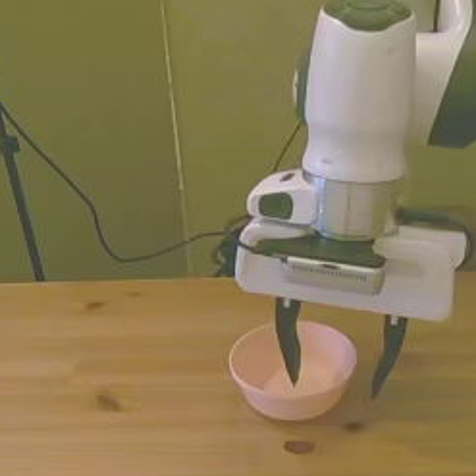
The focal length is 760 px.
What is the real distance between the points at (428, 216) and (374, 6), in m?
0.172
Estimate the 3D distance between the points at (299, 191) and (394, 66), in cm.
12.3
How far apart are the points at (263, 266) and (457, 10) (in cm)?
28.6
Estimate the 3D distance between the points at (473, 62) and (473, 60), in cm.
0.2
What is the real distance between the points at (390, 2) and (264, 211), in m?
0.190
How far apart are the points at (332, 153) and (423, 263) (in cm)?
12.3
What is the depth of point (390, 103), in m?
0.584
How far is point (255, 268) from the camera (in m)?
0.700
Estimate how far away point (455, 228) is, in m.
0.642
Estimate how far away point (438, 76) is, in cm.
64.6
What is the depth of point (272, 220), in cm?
66.5
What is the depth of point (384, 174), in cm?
61.2
